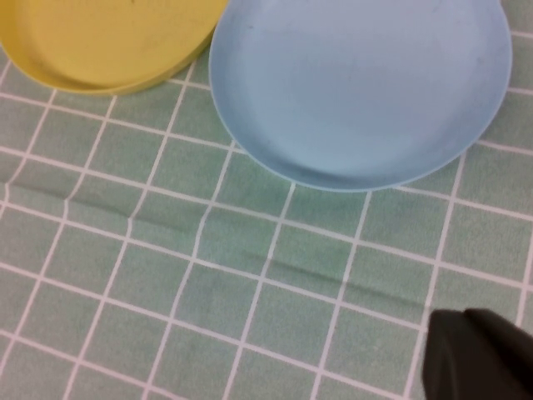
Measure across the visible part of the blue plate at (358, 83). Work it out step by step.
True size ≈ 18.1 cm
Opposite edges: (212, 95), (504, 95)
Apparent size = 504 - 212 = 292 px
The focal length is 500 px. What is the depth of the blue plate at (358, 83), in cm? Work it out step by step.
Distance = focal length * true size / apparent size = 500 * 18.1 / 292 = 31.0 cm
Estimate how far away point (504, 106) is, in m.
0.322
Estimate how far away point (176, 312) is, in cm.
31.8
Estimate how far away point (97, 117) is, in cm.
36.4
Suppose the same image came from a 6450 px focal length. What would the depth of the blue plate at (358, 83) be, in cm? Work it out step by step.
Distance = focal length * true size / apparent size = 6450 * 18.1 / 292 = 399.8 cm
